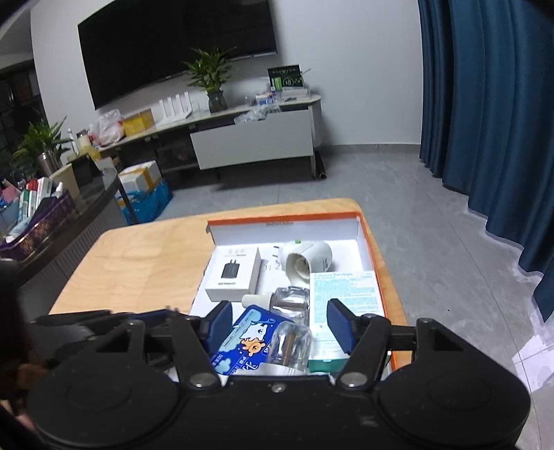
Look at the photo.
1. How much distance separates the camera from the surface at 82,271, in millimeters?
The camera is 425 mm from the surface at 82,271.
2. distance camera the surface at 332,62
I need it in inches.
I'd estimate 50.3 in.
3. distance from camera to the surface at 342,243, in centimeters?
Somewhere near 37.4 cm.
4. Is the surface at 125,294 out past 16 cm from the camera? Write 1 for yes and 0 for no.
1
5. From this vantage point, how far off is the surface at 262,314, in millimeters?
It's 258 mm away.
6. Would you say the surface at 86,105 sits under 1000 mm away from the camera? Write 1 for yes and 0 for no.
0
